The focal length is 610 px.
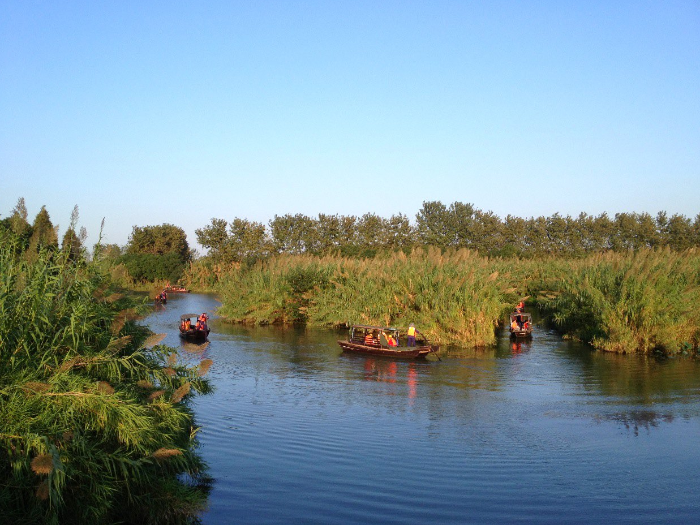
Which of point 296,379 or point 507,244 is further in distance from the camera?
point 507,244

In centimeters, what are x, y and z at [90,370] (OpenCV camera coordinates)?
(-291, 121, 681)

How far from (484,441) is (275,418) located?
4711 mm

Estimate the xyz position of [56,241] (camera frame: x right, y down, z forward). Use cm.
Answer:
(-388, -27, 805)

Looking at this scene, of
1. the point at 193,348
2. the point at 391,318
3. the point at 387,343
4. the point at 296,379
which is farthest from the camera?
the point at 391,318

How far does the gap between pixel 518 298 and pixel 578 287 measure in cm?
539

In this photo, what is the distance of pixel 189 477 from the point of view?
8979 mm

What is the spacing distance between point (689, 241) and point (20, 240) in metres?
80.4

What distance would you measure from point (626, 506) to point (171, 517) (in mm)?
6566

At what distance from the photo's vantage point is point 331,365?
22.9 m

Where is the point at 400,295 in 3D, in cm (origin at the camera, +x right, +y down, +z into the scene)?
(244, 161, 2957)

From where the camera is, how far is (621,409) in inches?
625

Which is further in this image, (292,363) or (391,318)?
(391,318)

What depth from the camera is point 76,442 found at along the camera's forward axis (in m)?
5.87

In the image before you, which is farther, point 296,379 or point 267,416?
point 296,379

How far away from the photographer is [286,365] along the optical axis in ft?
74.7

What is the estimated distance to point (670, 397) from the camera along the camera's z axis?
17.2 metres

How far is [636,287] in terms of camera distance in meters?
24.5

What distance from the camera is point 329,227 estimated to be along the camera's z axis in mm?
75932

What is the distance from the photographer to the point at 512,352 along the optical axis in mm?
25813

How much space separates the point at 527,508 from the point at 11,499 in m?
6.65

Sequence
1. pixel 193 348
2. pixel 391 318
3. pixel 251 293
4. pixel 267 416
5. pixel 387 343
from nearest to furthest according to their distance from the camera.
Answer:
pixel 193 348 < pixel 267 416 < pixel 387 343 < pixel 391 318 < pixel 251 293

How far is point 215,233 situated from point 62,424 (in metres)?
73.5
